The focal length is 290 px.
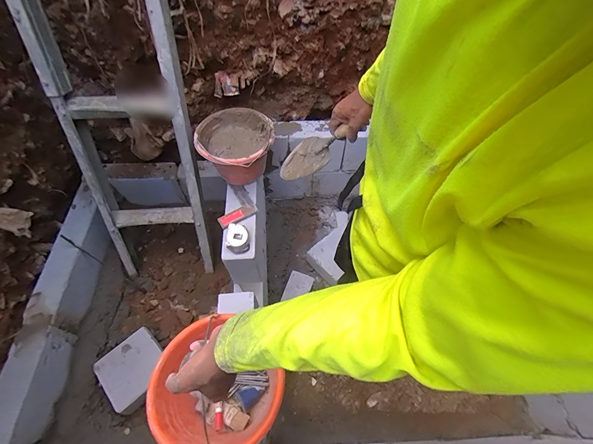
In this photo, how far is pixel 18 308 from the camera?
3.310 feet

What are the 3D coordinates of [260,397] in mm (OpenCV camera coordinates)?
(-82, 394, 657)

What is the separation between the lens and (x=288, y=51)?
102.3cm

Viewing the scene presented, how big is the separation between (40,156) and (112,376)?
846mm

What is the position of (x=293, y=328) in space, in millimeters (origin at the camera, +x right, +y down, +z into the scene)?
(-3, 107, 294)

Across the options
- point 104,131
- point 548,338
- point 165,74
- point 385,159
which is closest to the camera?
point 548,338

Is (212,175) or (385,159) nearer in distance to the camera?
(385,159)

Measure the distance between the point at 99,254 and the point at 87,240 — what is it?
3.02 inches

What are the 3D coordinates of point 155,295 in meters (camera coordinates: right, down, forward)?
(-0.618, 0.324, 1.287)

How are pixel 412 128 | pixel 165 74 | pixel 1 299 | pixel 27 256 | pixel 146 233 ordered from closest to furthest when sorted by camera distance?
pixel 412 128, pixel 165 74, pixel 1 299, pixel 27 256, pixel 146 233

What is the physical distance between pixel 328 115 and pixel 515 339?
1.283 meters

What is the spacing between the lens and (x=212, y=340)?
1.201 feet

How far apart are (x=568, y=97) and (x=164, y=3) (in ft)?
3.111

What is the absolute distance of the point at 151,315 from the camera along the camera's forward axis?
124.3 centimetres

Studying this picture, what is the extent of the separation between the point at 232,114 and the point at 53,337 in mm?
968

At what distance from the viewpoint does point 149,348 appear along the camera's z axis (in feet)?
3.571

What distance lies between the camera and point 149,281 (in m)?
1.312

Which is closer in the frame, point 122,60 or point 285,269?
point 122,60

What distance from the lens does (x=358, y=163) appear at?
1.289 metres

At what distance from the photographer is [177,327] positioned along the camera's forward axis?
1.205m

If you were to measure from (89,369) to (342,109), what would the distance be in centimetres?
125.7

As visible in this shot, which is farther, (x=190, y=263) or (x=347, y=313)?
(x=190, y=263)

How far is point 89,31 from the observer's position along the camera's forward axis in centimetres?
94.4
